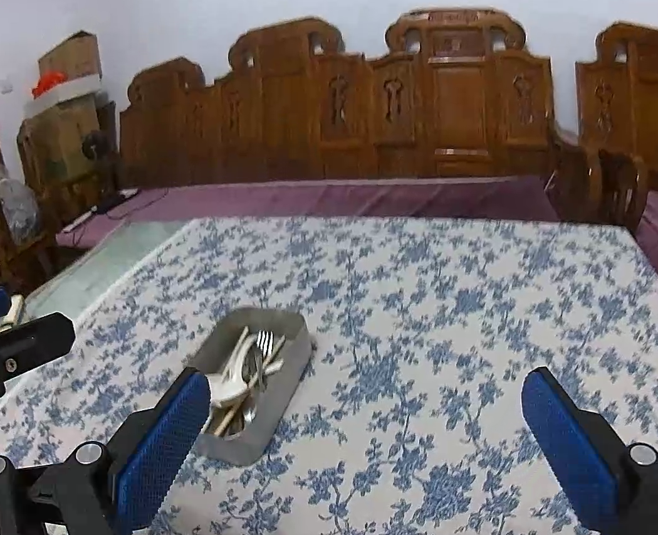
<question>Which one's further back, the spot at (453, 208) or the spot at (261, 68)?</question>
<answer>The spot at (261, 68)</answer>
<question>What's the z-distance of the spot at (539, 291) from the camera? Measure in centimeters.</question>
<answer>Around 53.5 centimeters</answer>
<question>Which one is deeper in the image, the spot at (237, 103) or the spot at (564, 174)?</question>
<answer>The spot at (237, 103)</answer>
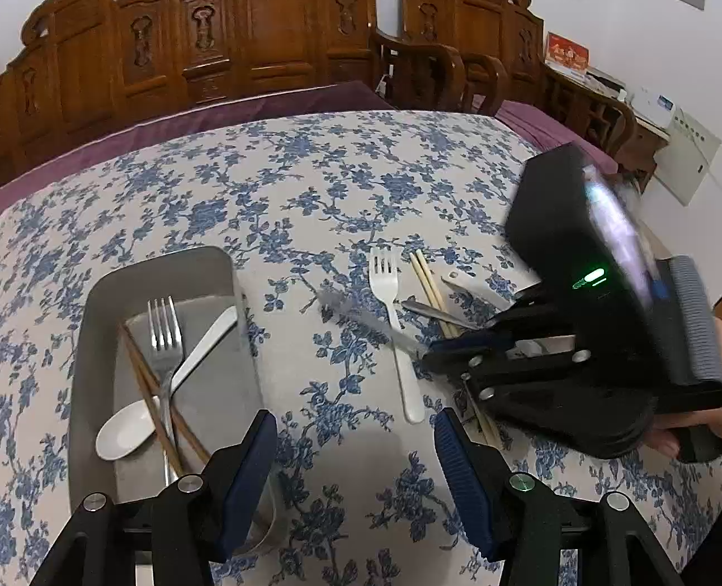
<question>Which one's further back, the spot at (236, 48) or the spot at (488, 180)?</question>
<answer>The spot at (236, 48)</answer>
<question>What's the z-distance of the spot at (211, 471) from the camera? Measure in centimeters.</question>
<answer>Around 7.6 centimeters</answer>
<question>Which one is deeper in the image, the spot at (423, 105) or the spot at (371, 247)?</question>
<answer>The spot at (423, 105)</answer>
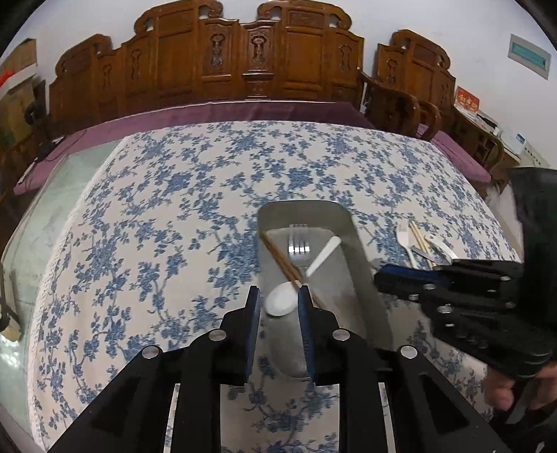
<question>Which one's further back, the spot at (430, 237) or the spot at (310, 55)?</question>
<answer>The spot at (310, 55)</answer>
<question>What's the z-distance of the spot at (428, 259) from the camera? Measure in centimeters.</question>
<answer>Around 30.3 centimeters</answer>
<question>Which one is deeper in the image, the spot at (174, 231) or the spot at (130, 158)?</question>
<answer>The spot at (130, 158)</answer>
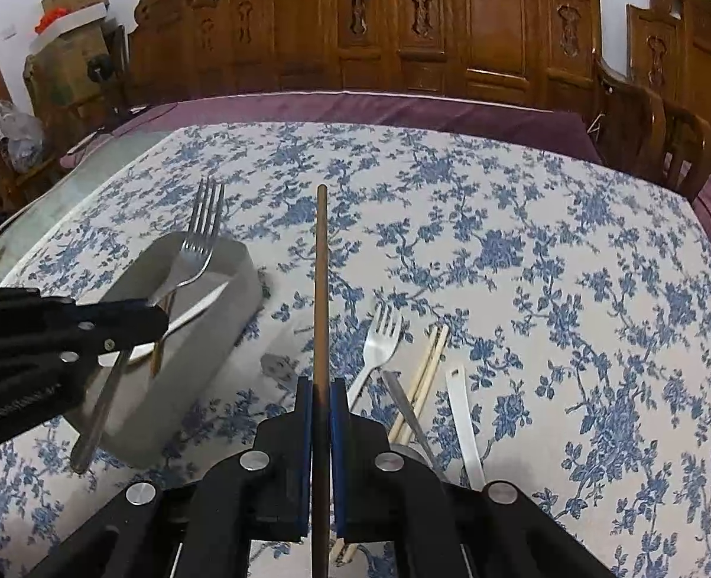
<question>Which one's further back, the spot at (442, 422) or the spot at (363, 39)?</question>
<answer>The spot at (363, 39)</answer>
<question>What's the z-distance of the spot at (69, 123) from the camera? Measure in centimeters.</question>
<answer>Around 123.9 centimeters</answer>
<question>Which one is deeper in the image, the spot at (428, 183) or the spot at (497, 393)?</question>
<answer>The spot at (428, 183)</answer>
